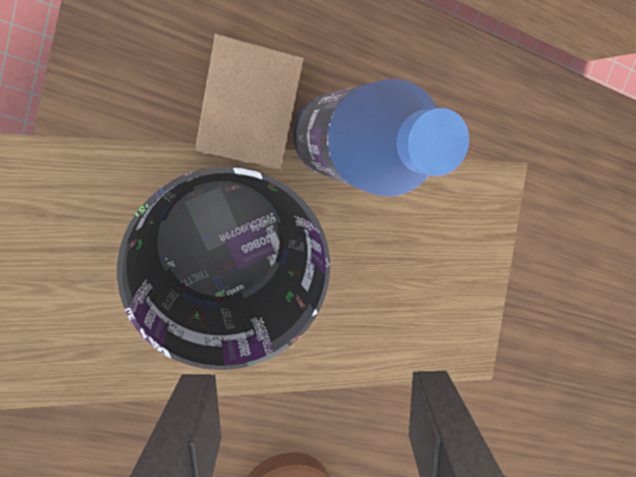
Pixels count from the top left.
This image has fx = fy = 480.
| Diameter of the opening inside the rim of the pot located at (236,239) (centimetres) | 12.7 cm |
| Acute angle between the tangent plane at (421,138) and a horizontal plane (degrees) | 0° |
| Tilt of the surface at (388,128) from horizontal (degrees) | 62° |
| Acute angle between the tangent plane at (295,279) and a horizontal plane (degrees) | 78° |
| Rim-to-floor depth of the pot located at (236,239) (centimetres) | 9.0 cm |
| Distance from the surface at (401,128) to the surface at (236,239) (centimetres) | 20.0 cm |
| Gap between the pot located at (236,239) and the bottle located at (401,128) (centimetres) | 2.6 cm |
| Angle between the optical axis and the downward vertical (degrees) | 19° |
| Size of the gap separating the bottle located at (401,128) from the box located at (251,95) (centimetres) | 0.6 cm |
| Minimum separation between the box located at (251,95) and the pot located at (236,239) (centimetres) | 1.2 cm |
